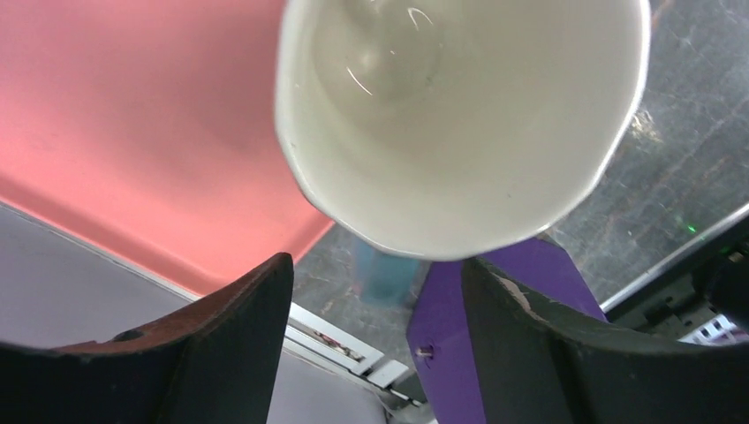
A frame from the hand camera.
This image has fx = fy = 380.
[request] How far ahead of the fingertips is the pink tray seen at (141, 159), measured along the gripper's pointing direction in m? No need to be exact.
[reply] About 0.06 m
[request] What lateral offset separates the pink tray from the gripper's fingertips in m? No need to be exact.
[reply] Left: 0.12 m
